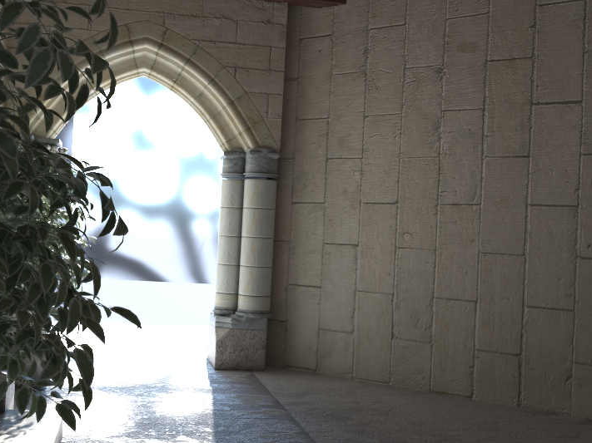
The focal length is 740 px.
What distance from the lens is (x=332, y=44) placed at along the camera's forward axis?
5949mm

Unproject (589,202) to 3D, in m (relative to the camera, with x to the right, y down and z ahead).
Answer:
(1.89, -0.12, 4.88)

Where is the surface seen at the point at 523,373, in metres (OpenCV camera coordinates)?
(1.52, 1.02, 5.03)

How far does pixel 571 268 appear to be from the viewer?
491 cm

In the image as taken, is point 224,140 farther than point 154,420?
Yes

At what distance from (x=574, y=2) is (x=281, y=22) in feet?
7.06

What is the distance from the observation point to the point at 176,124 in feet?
24.8

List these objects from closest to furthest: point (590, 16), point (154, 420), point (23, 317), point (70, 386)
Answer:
point (23, 317), point (70, 386), point (154, 420), point (590, 16)

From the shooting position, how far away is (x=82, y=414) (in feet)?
13.1

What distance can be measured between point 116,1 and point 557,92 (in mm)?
3269

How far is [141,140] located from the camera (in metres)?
7.48

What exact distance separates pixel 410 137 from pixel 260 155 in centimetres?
116

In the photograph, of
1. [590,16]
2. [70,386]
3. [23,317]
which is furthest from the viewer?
[590,16]

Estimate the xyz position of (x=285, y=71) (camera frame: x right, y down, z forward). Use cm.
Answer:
(-9, -124, 617)

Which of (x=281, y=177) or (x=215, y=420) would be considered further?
(x=281, y=177)

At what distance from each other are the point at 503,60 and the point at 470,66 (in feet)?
0.76

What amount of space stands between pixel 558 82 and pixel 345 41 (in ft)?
5.47

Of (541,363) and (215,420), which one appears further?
(541,363)

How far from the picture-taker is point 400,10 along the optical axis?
18.6 ft

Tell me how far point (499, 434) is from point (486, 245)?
4.76 feet

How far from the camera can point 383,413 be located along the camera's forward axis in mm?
4542

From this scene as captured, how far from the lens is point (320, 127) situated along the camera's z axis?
5.96 meters

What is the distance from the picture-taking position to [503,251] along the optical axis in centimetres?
515
